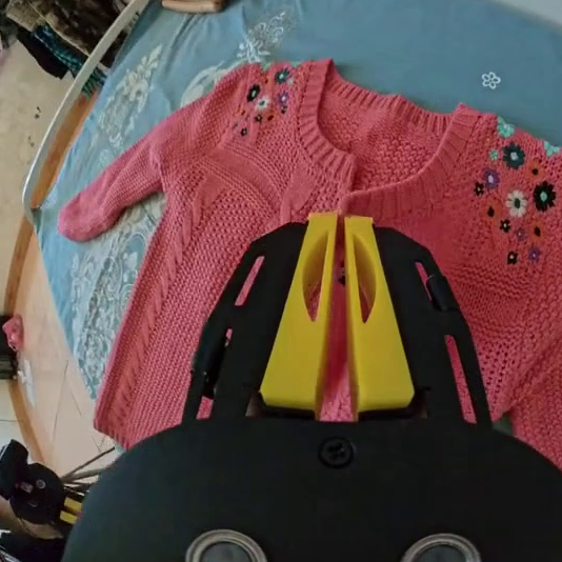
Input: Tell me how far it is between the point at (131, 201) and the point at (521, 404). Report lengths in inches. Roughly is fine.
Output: 23
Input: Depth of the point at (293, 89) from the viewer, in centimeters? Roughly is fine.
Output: 31
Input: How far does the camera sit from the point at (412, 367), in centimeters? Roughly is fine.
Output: 7
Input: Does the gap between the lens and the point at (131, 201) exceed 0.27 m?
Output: Yes
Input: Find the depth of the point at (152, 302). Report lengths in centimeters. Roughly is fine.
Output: 42
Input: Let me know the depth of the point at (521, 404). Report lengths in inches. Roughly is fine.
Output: 7
